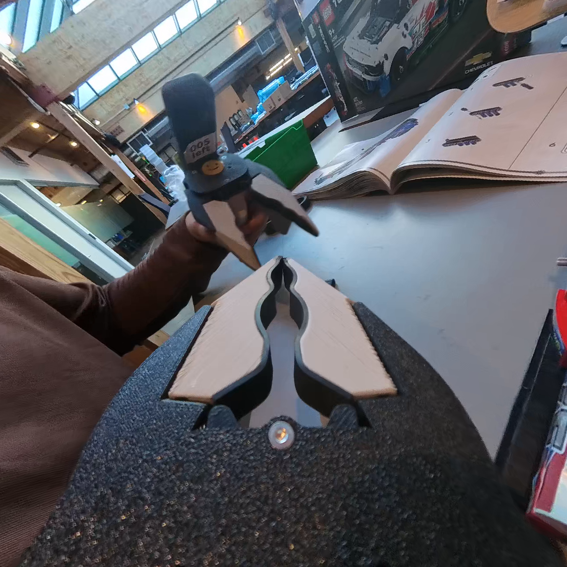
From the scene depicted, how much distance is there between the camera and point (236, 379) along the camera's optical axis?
0.220ft

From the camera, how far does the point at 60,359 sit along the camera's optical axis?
0.247m

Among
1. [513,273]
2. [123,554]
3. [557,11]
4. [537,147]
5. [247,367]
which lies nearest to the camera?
[123,554]

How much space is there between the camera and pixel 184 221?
333 mm

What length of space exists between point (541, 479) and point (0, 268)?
519 millimetres

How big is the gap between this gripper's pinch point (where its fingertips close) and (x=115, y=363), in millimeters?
281

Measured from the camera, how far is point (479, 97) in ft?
0.875

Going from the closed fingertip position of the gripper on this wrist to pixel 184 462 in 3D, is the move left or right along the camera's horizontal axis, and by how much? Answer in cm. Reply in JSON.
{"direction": "left", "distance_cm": 1.9}

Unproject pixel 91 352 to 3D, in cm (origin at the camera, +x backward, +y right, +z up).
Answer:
(-28.4, -22.9, -8.2)

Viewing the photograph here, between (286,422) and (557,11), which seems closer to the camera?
(286,422)

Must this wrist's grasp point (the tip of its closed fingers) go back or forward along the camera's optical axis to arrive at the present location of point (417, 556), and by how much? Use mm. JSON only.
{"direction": "back", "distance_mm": 116}

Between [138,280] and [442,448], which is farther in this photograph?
[138,280]

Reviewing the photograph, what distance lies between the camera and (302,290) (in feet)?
0.343

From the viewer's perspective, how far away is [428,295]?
18.0 cm

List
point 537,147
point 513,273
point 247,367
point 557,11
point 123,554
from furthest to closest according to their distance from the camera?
point 557,11, point 537,147, point 513,273, point 247,367, point 123,554

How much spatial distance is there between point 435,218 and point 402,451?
24.1cm

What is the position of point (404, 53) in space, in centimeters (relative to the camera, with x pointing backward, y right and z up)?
(-49.0, 24.9, 47.3)

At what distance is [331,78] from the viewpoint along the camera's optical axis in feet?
2.247

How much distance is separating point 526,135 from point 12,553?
19.27 inches

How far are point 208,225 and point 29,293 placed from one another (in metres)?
0.242

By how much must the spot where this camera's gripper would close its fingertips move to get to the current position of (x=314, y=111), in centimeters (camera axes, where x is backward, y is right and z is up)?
(-66.5, 10.6, 57.7)

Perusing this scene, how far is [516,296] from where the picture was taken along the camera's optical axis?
14.7 centimetres

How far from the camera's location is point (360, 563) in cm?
3.7

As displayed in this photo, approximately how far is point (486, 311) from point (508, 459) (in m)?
0.084

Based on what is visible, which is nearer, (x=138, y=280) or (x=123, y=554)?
(x=123, y=554)

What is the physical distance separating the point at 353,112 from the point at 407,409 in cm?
86.1

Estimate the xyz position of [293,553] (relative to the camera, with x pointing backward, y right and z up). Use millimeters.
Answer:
(-37, 2, -42)
